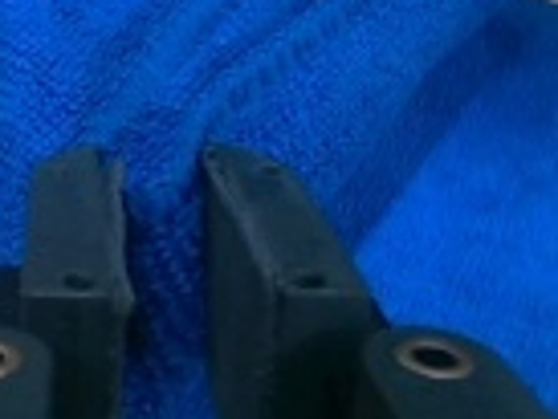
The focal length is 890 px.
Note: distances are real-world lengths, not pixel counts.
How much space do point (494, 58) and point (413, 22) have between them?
0.066 m

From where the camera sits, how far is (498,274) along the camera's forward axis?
173 mm

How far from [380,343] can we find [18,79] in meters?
0.082

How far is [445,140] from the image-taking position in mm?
186

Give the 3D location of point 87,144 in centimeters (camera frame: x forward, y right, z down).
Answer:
(10.4, -2.3, -0.8)

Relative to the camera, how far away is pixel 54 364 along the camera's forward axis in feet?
0.236

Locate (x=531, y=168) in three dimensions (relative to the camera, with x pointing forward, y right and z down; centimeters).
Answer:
(18.8, 4.7, -0.8)

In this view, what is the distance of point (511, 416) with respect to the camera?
0.067 m

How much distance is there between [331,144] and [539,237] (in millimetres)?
73

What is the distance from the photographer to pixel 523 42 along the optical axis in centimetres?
20.2

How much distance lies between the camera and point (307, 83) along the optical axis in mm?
120

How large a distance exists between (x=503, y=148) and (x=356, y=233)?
41 millimetres

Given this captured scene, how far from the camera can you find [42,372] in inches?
2.60

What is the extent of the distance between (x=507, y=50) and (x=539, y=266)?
5.0 centimetres

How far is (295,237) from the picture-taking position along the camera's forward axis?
84 millimetres

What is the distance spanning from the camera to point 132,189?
0.101m

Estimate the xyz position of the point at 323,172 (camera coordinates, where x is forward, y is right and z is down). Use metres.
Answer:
(0.119, 0.005, -0.005)
